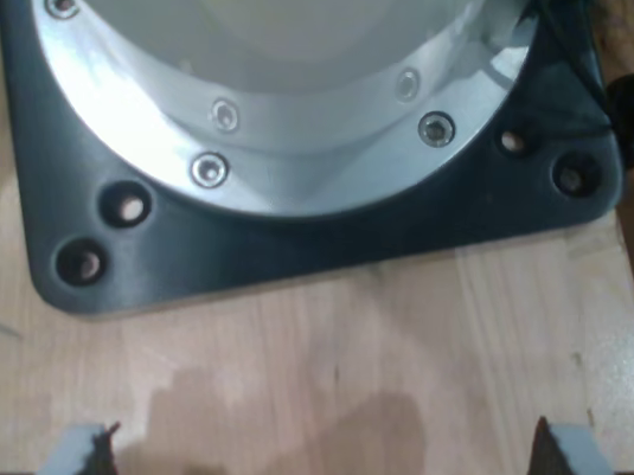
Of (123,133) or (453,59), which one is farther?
(123,133)

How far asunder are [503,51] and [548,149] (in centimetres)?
3.4

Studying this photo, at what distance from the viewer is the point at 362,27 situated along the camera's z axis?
0.087m

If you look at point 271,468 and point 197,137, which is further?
point 271,468

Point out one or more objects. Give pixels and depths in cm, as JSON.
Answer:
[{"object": "round metal flange", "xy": [269, 89], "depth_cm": 10.2}]

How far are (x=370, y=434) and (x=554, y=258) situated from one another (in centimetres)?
6.3

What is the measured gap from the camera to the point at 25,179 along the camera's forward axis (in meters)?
0.179

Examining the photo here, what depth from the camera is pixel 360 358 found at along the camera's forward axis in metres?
0.177

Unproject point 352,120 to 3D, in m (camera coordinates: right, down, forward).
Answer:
(0.006, -0.019, 0.119)

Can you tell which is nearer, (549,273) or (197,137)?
(197,137)

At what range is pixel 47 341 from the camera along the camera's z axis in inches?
7.02

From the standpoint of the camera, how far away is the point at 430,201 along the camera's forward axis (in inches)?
6.50

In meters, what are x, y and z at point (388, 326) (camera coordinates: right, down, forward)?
(0.018, 0.022, 0.178)

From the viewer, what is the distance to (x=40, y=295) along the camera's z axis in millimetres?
175

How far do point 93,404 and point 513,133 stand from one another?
118mm

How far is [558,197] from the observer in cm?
17.9

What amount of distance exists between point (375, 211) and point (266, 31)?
8.4 cm

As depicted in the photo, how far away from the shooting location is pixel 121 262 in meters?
0.176
